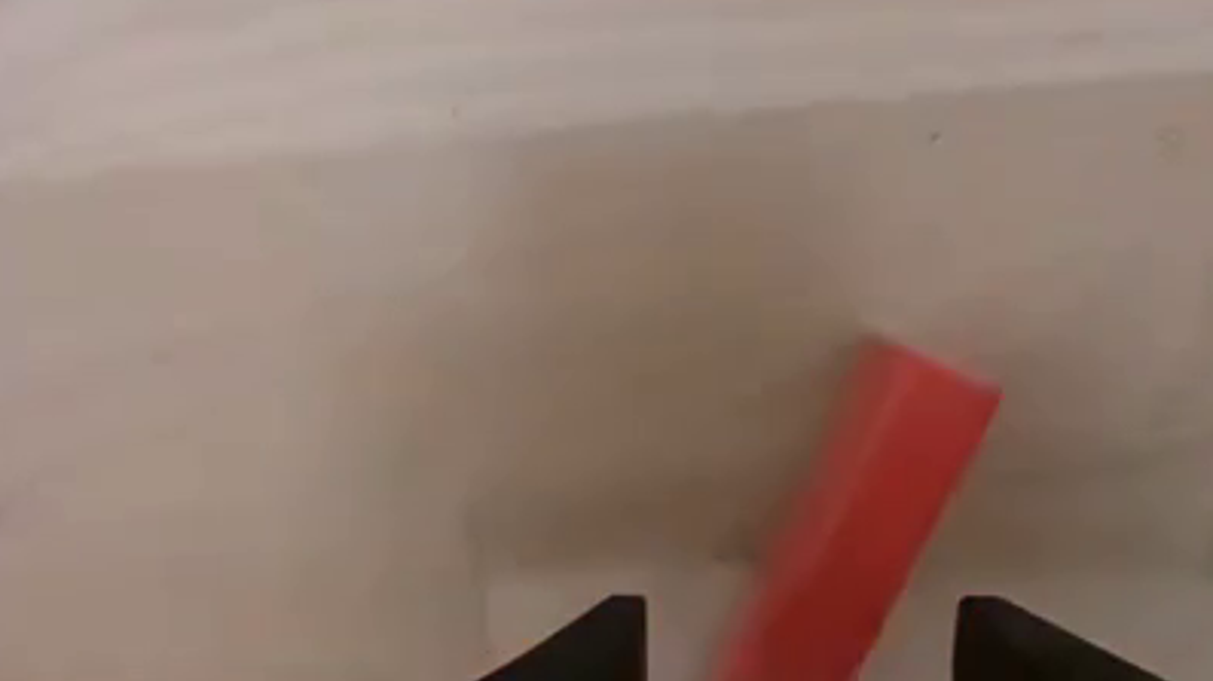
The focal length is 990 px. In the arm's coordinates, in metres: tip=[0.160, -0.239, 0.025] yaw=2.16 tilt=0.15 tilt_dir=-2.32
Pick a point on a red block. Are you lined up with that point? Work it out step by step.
Red block: pixel (918, 407)
Going straight down, the gripper lands at: (803, 575)
Error right in the image ≈ 0.014 m
Error up in the image ≈ 0.022 m
Image right, in the arm's axes = (cos(yaw), sin(yaw)) = (cos(2.16), sin(2.16)) = (-0.556, 0.831)
Image up, in the arm's axes = (-sin(yaw), cos(yaw)) = (-0.831, -0.556)
Move = error right × image right + error up × image up = 0.014 × (-0.556, 0.831) + 0.022 × (-0.831, -0.556) = (-0.026, -0.001) m
Target = tip + move = (0.160, -0.239) + (-0.026, -0.001) = (0.134, -0.240) m
Length of the move = √((-0.026)² + (-0.001)²) = 0.026 m
Lined up (within 0.02 m)? 0.026 ≥ 0.02, so no
